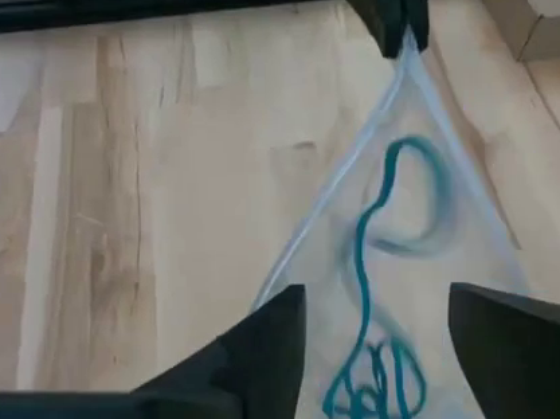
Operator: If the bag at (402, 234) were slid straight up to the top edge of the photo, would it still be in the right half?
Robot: yes
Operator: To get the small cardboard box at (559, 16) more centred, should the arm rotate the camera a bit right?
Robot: yes
